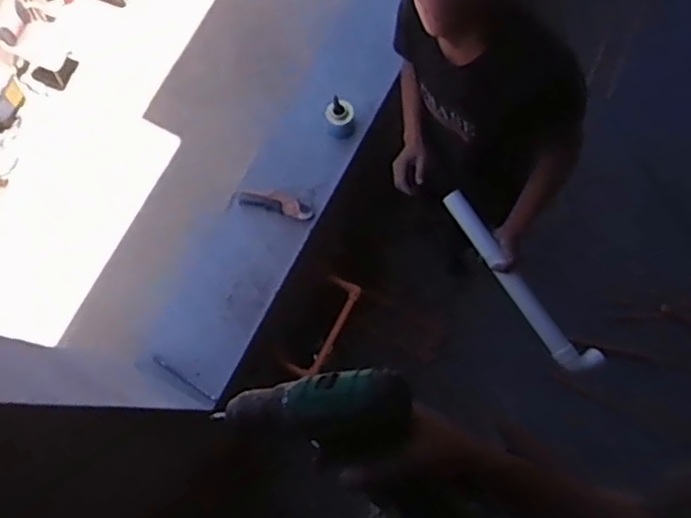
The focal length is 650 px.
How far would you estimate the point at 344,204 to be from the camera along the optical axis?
2204mm

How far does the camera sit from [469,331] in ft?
7.72

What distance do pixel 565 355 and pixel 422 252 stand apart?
2.480ft

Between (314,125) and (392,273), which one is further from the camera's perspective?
(392,273)

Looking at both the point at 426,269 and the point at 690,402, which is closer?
the point at 690,402

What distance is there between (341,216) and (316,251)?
0.504 feet

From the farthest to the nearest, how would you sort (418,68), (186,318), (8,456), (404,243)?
(404,243) → (186,318) → (418,68) → (8,456)

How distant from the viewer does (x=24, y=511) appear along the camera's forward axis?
832mm

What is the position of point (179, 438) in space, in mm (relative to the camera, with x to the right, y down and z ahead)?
(-239, 258, 938)

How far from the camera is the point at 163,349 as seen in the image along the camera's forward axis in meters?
1.68

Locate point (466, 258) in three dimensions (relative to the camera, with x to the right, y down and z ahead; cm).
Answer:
(40.8, -0.2, 220.0)

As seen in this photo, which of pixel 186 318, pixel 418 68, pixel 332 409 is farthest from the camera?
pixel 186 318

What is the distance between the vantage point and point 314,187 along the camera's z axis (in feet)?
5.67

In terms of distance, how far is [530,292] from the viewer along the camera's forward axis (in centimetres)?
151.2

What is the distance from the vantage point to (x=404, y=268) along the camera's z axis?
229.1cm

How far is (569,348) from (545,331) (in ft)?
0.22

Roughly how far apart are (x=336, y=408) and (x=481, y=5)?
88.7 cm

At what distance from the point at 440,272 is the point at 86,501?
1.56m

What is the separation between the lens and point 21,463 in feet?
2.76

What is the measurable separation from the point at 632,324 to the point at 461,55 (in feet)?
2.81

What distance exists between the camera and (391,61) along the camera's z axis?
6.172 feet

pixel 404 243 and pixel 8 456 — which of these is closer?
pixel 8 456

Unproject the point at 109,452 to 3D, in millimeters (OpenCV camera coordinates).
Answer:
(-326, 268, 901)
